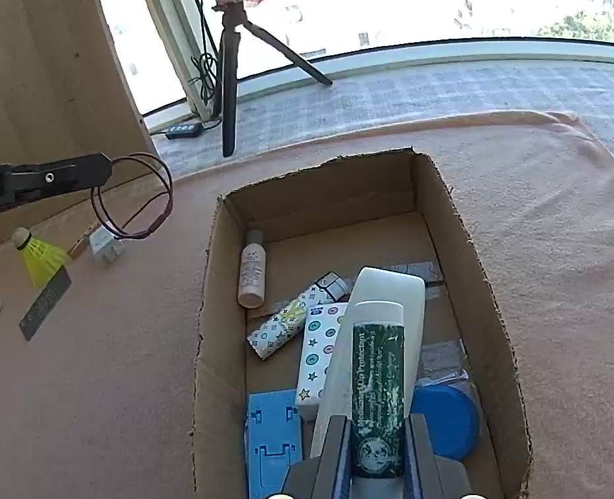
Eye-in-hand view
[request] What distance separates the surface at (x=261, y=8) from the camera in centimeters? Just the number.
[reply] 52.2
[request] Depth check: which is nearer the camera, the cardboard box located at (x=495, y=328) or the surface at (x=409, y=158)?
[reply] cardboard box located at (x=495, y=328)
[request] Work out how far the surface at (x=542, y=438) is from the cardboard box located at (x=495, y=328). Measure in centimeters. Just the number.
[reply] 8.0
[request] How far off is the surface at (x=143, y=88) from whoever took this picture in centimeters? Just the number.
[reply] 58.5
[request] How much farther from the viewer is the surface at (x=542, y=438) than the surface at (x=383, y=380) in centimeters? Just the number.
[reply] 8.2
[request] Using depth, how far is the surface at (x=409, y=158) from the surface at (x=149, y=221) in centimeters? Just the number.
[reply] 29.8
[request] What's the range from the camera to the surface at (x=149, y=221) in centimeters? Just the number.
[reply] 44.4
